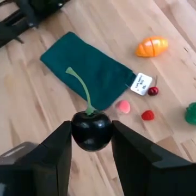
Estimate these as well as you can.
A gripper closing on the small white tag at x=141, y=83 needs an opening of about 3.6 centimetres.
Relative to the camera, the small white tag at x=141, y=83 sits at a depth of 42.1 centimetres.
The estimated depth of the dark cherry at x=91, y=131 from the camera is 9.7 centimetres.
